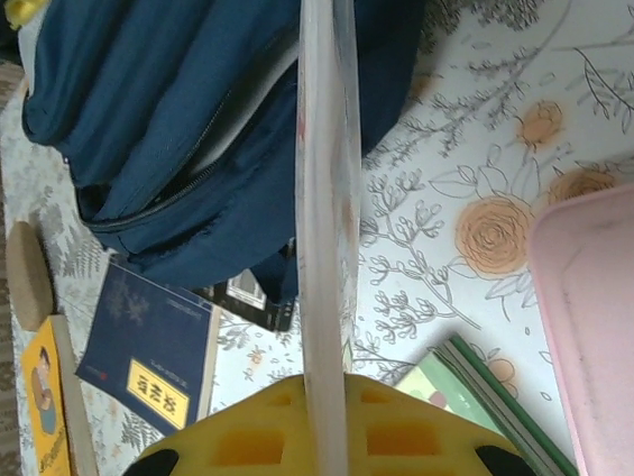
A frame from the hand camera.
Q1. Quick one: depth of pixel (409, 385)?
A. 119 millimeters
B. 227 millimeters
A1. B.

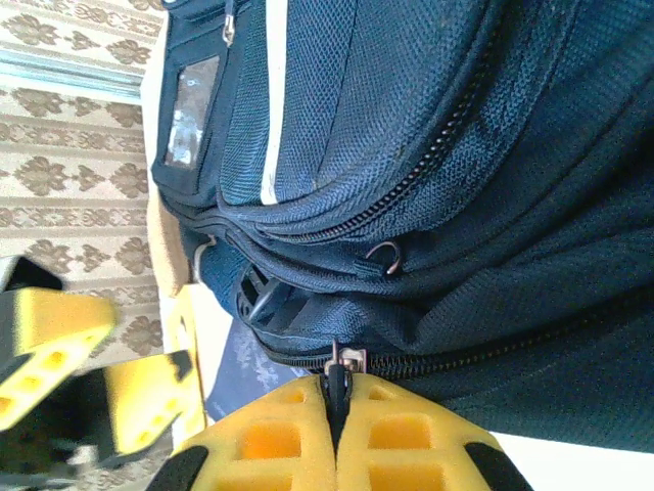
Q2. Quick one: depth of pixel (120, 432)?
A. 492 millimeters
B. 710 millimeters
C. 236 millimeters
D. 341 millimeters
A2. C.

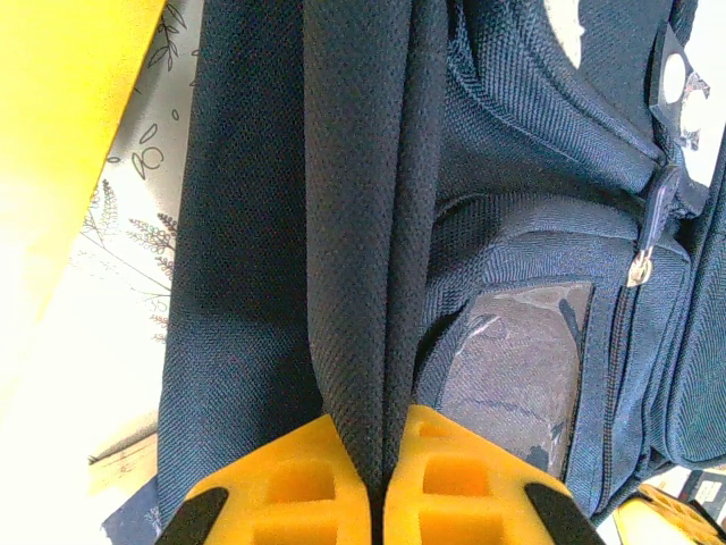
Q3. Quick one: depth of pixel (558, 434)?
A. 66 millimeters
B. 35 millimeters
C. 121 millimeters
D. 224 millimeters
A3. D.

